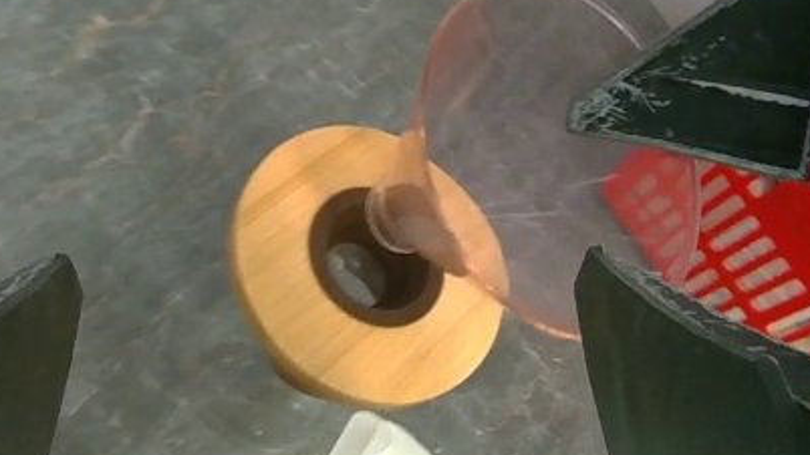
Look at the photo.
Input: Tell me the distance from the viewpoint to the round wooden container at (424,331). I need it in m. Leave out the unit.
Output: 0.35
